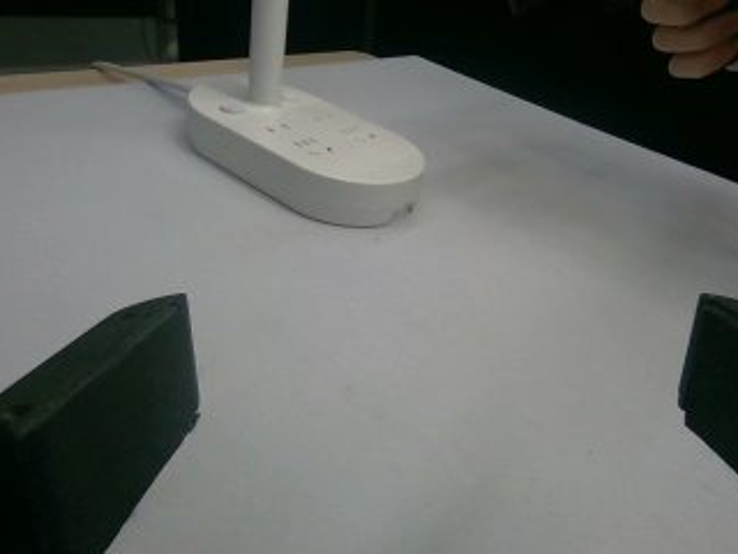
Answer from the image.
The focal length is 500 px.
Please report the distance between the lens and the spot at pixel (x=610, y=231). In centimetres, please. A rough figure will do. Looks like 36 centimetres.
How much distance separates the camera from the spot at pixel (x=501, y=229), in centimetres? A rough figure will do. The spot at pixel (x=501, y=229) sits about 33 centimetres away.
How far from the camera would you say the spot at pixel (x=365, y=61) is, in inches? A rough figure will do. Roughly 23 inches from the viewpoint.
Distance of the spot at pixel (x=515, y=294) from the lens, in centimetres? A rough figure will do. 28 centimetres or so.
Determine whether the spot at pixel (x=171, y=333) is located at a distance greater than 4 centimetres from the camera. Yes.
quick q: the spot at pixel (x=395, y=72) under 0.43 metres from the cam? No.
